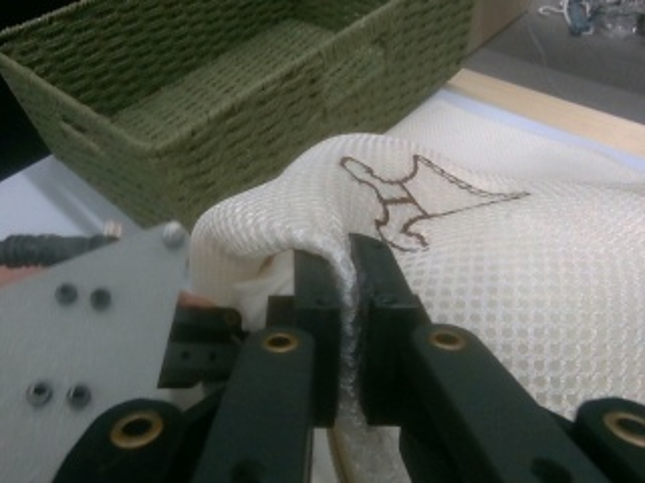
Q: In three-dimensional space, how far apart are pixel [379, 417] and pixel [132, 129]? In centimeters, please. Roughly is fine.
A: 45 centimeters.
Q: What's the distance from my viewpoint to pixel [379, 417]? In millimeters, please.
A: 81 millimeters.
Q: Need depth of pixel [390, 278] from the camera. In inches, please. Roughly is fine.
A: 3 inches.
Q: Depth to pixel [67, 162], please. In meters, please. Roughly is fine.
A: 0.40 meters.
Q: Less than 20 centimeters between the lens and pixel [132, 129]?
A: No.
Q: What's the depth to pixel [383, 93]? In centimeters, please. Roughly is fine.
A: 40 centimeters.
